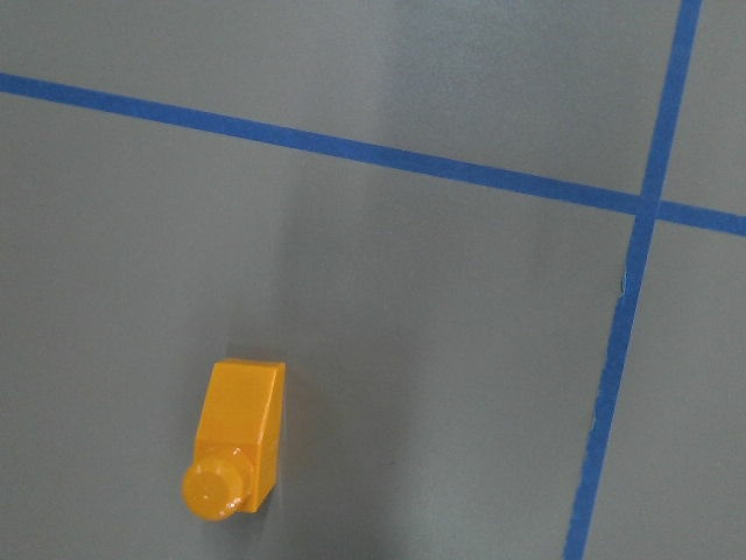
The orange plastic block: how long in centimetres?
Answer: 7.1
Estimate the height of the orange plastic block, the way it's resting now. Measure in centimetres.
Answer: 5.6
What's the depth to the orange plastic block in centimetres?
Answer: 23.3
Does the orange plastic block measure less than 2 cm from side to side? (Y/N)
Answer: N
